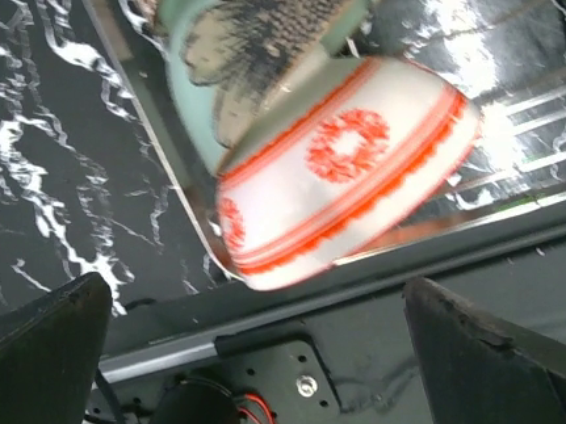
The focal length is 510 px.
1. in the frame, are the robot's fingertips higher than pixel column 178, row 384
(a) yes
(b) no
a
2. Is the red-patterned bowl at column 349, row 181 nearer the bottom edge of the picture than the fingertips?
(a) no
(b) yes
a
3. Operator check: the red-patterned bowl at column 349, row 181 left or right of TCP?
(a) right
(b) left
a
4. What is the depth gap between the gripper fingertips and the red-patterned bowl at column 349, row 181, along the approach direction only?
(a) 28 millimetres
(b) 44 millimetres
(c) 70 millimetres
a
